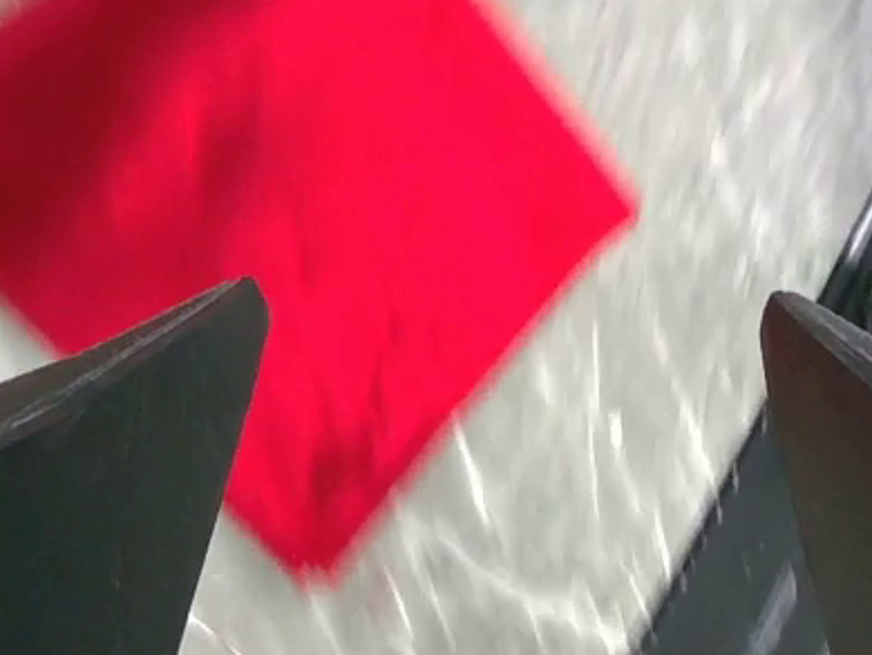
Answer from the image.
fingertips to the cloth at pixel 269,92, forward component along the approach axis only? Roughly 7 inches
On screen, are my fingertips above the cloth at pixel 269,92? No
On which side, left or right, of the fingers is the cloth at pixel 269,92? Left
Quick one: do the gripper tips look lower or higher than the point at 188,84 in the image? Lower
